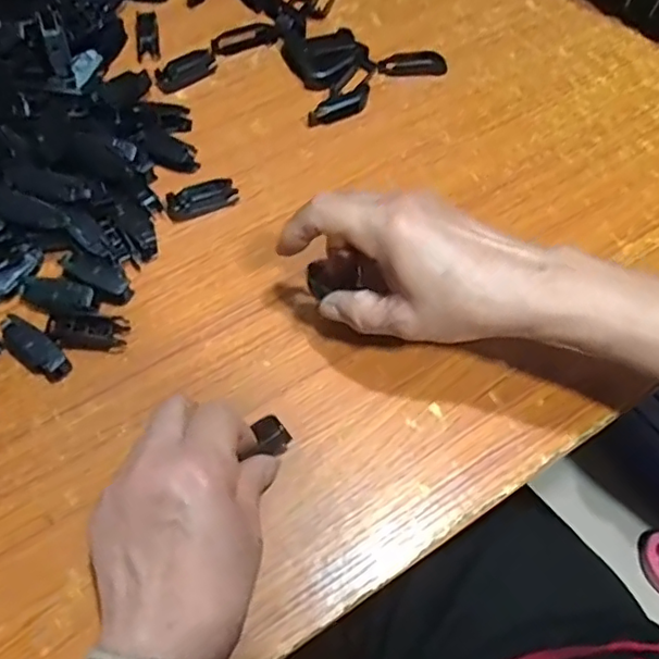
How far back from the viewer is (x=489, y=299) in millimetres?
310

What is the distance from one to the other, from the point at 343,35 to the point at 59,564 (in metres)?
0.444

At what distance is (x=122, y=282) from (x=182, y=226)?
6.1cm

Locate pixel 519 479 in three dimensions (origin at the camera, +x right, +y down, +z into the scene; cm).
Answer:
(11.1, 8.8, 37.0)

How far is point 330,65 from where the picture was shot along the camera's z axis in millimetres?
507

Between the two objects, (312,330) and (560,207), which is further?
(560,207)

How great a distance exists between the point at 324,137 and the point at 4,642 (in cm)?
38.1

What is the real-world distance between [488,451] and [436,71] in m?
0.319

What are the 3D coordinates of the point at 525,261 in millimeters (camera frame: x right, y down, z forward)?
(98, -34, 316)

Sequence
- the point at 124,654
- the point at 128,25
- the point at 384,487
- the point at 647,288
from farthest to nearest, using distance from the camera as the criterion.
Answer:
the point at 128,25, the point at 384,487, the point at 647,288, the point at 124,654

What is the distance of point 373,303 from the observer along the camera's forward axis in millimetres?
344

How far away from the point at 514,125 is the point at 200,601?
41.4cm

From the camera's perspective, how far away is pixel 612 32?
21.67 inches

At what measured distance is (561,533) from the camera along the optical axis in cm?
47.7

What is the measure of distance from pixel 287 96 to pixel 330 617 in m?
0.379

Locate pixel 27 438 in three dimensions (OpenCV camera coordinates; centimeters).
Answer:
(-17.6, 6.4, 36.7)

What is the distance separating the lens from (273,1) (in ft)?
1.781

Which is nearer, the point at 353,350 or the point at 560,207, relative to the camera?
the point at 353,350

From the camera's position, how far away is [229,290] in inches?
16.52

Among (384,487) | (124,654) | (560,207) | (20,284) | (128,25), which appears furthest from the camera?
(128,25)

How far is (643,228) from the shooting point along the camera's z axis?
1.492ft

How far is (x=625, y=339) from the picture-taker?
30.3 cm

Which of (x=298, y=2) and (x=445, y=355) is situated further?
(x=298, y=2)
